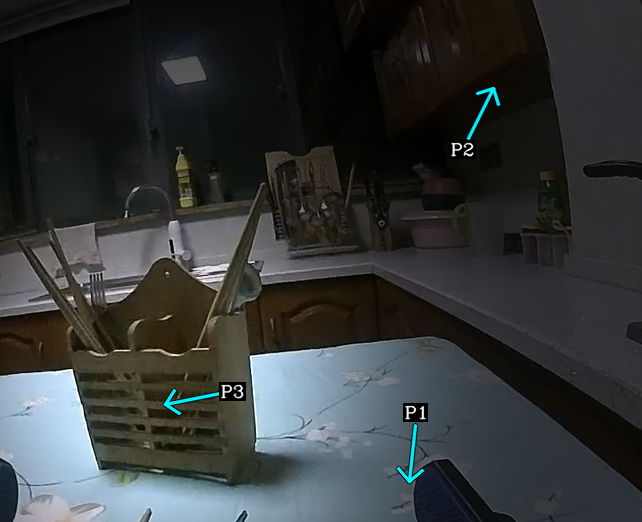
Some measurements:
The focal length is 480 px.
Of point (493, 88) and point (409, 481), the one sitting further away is point (493, 88).
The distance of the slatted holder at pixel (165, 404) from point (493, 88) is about 46.7 inches.
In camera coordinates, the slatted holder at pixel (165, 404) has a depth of 14.1 inches.
